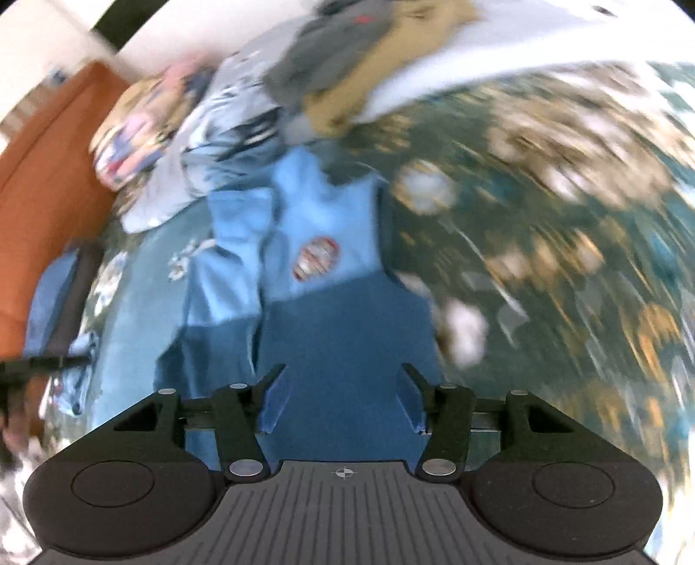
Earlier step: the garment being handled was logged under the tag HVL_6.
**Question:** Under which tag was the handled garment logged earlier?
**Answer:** It was logged under the tag HVL_6.

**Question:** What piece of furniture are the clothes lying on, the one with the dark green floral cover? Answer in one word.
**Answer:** Bed

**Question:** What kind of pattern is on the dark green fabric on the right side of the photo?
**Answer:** It has a floral pattern in lighter colours such as cream and tan.

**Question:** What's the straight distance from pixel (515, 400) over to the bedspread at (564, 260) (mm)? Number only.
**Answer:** 211

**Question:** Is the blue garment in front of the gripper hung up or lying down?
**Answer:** It is lying down.

